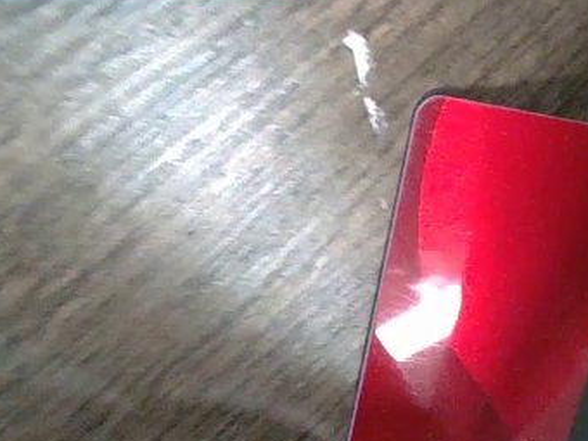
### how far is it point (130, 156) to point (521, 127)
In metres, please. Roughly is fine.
0.05 metres.

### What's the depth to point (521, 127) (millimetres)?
85 millimetres.

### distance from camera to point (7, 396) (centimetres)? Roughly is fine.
7 centimetres.

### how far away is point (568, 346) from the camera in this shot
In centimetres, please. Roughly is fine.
10 centimetres.

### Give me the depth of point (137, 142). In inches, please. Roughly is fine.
3 inches.

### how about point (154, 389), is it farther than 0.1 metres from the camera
No.

